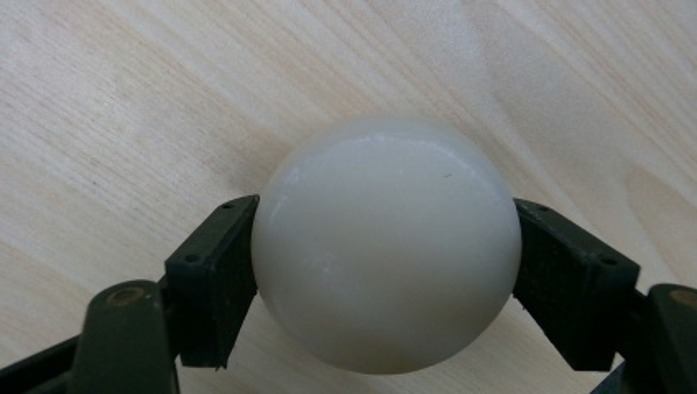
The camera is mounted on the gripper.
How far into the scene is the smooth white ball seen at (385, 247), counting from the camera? 78 millimeters
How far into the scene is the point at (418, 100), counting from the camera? 118 millimeters
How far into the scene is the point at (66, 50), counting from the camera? 107 millimeters
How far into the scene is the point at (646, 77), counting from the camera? 120 millimeters
